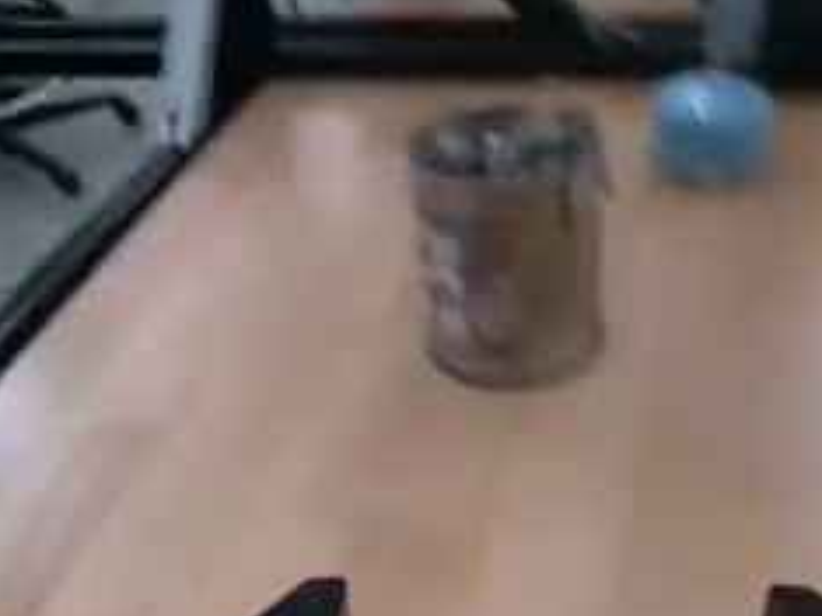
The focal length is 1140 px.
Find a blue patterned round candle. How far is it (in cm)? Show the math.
Position in the image: (711, 103)
Edge pixels: (652, 129), (774, 129)
Apparent size = 774 - 652 = 122 px
Physical size: about 6.2 cm
Depth = focal length * physical size / apparent size = 1140 * 6.2 / 122 = 57.9 cm
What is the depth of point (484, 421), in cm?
45.1
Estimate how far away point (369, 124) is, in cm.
69.5
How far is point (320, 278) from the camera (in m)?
0.551
